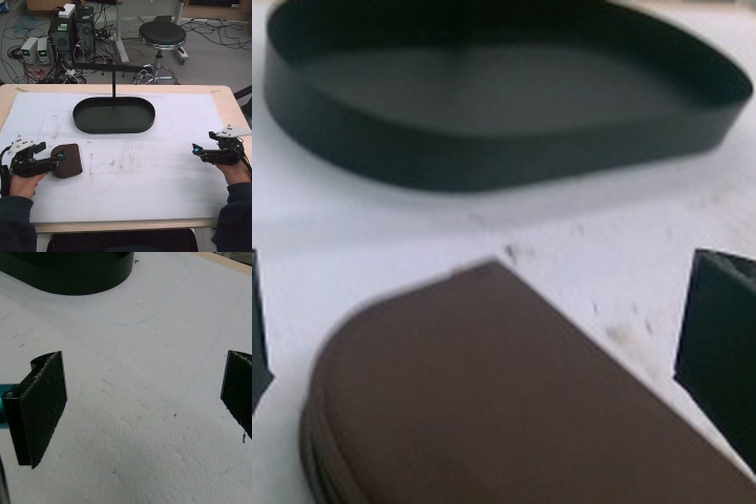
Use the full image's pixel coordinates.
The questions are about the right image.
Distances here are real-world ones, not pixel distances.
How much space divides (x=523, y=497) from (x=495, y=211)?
14.5 cm

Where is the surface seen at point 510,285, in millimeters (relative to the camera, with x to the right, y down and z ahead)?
(1, 10, 171)

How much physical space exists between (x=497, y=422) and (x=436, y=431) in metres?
0.015

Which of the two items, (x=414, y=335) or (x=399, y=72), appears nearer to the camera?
(x=414, y=335)

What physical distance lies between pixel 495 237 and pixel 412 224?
34mm

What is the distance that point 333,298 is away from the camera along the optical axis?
18.5cm

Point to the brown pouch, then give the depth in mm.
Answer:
[537, 452], 131 mm

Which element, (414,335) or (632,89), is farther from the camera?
(632,89)

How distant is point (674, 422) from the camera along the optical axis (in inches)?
5.92

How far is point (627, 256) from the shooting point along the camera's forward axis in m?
0.254

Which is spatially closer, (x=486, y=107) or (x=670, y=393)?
(x=670, y=393)

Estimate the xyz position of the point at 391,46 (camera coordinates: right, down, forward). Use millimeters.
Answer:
(-66, -120, 335)

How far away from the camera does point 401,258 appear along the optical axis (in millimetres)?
209

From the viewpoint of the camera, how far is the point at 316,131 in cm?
23.3

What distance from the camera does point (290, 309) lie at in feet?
0.578

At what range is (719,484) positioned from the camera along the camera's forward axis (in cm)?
14.1

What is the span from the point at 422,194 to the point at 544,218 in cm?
5.4

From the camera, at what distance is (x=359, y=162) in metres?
0.234
